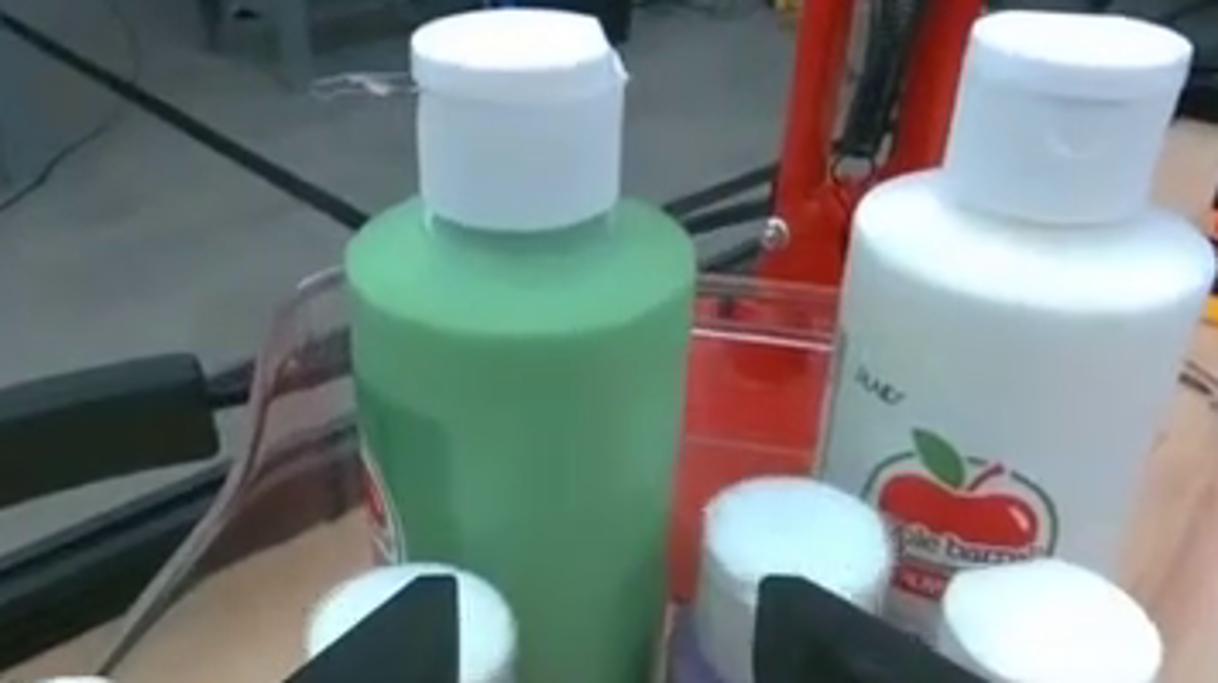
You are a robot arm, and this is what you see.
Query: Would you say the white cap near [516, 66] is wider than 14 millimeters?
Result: Yes
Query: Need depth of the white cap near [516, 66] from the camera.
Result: 13.4 centimeters
